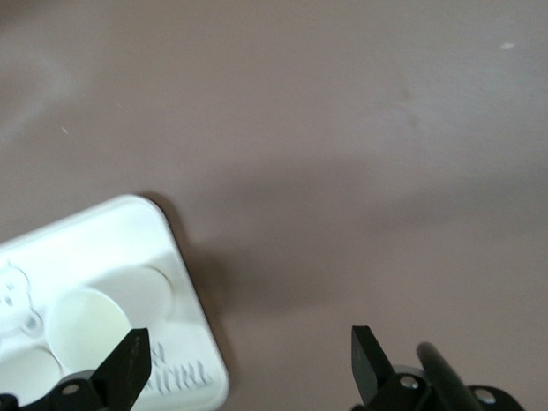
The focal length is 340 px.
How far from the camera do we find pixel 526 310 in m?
0.270

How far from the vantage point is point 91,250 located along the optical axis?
337mm

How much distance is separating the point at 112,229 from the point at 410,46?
30.6cm

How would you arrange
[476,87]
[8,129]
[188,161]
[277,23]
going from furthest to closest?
[8,129] → [188,161] → [277,23] → [476,87]

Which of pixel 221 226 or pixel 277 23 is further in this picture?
pixel 221 226

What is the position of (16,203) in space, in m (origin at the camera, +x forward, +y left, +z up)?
(0.349, 0.267, 0.002)

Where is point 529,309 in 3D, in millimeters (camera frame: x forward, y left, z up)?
(270, -203, -83)

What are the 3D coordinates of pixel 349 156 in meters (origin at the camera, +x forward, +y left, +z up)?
(0.279, -0.061, 0.040)

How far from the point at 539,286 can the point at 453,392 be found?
0.232 m

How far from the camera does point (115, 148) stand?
1.044 feet

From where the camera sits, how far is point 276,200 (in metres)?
0.296

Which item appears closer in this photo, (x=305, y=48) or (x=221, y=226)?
(x=305, y=48)

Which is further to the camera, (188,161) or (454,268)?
(188,161)

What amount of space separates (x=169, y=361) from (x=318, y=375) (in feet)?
0.485

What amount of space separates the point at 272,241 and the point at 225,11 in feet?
0.648

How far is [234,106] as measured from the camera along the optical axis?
0.291 metres

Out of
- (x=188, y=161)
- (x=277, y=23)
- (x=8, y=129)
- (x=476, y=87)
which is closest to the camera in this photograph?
(x=476, y=87)

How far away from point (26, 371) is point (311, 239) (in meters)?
0.326

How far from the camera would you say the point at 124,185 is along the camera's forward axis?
322 mm

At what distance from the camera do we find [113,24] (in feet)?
0.988

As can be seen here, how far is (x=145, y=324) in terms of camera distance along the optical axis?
0.891 ft

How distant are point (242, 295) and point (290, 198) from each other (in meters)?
0.102

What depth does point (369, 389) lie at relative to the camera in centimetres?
12.0
